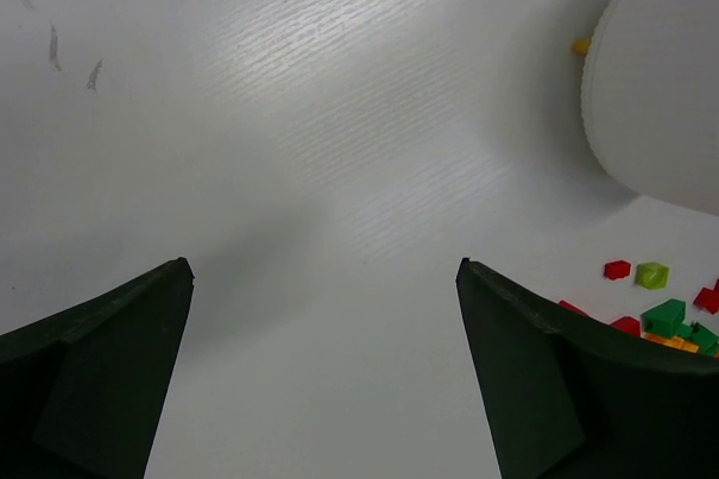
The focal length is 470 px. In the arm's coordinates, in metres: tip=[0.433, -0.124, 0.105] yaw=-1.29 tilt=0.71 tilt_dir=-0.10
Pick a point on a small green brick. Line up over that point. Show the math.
Small green brick: pixel (651, 275)
Going straight down, the gripper lands at: (273, 212)
Offset right in the picture ~ 0.275 m
Offset up in the picture ~ -0.068 m
Picture right, in the arm's axes = (cos(yaw), sin(yaw)) = (cos(-1.29), sin(-1.29)) = (0.277, -0.961)
Picture up, in the arm's axes = (-sin(yaw), cos(yaw)) = (0.961, 0.277)
Move = offset right * picture right + offset up * picture up = 0.275 * (0.277, -0.961) + (-0.068) * (0.961, 0.277) = (0.011, -0.283) m
Goal = tip + move = (0.433, -0.124) + (0.011, -0.283) = (0.444, -0.407) m
Distance to move = sqrt(0.011**2 + (-0.283)**2) = 0.283 m
Already lined up (within 0.02 m)? 0.283 >= 0.02, so no
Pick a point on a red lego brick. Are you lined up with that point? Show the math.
Red lego brick: pixel (619, 269)
Going straight down, the gripper lands at: (273, 212)
Offset right in the picture ~ 0.243 m
Offset up in the picture ~ -0.060 m
Picture right, in the arm's axes = (cos(yaw), sin(yaw)) = (cos(-1.29), sin(-1.29)) = (0.277, -0.961)
Picture up, in the arm's axes = (-sin(yaw), cos(yaw)) = (0.961, 0.277)
Move = offset right * picture right + offset up * picture up = 0.243 * (0.277, -0.961) + (-0.060) * (0.961, 0.277) = (0.010, -0.250) m
Goal = tip + move = (0.433, -0.124) + (0.010, -0.250) = (0.443, -0.374) m
Distance to move = sqrt(0.010**2 + (-0.250)**2) = 0.250 m
Lined up (within 0.02 m)? 0.250 >= 0.02, so no
